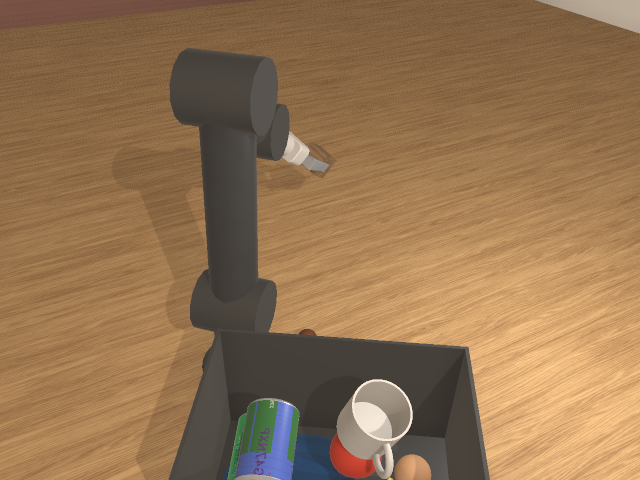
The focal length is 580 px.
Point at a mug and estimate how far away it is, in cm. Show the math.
Pixel: (378, 419)
Opposite edges: (356, 456), (403, 392)
Size in the image = sqrt((403 - 356)**2 + (456 - 392)**2) = 79 px
Actual size ~ 11.0 cm
Depth = focal length * actual size / size in the image = 580 * 11.0 / 79 = 80.8 cm
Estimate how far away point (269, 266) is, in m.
1.364
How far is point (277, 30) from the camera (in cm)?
285.9
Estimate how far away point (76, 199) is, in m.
1.587
